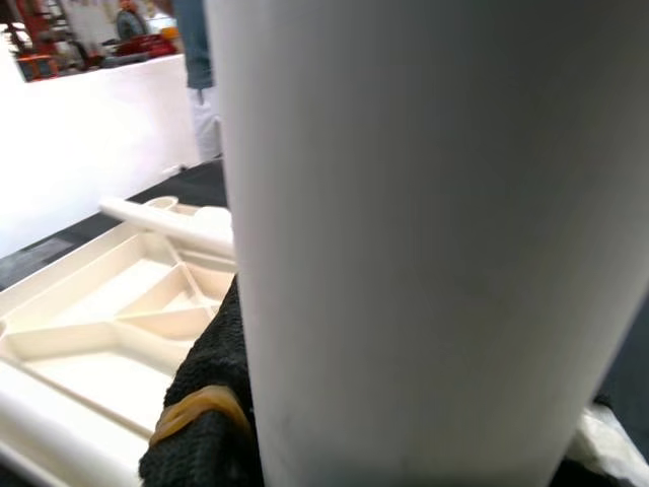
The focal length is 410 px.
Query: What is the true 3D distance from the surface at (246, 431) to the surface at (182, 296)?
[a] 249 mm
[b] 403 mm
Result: b
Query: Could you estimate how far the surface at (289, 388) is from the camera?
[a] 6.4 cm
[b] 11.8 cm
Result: a
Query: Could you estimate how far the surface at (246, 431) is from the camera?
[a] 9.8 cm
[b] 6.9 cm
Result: b
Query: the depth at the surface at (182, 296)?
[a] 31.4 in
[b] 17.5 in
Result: b
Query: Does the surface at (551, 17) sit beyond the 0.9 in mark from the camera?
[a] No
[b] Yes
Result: b
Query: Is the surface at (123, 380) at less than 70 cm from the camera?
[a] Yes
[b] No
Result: a
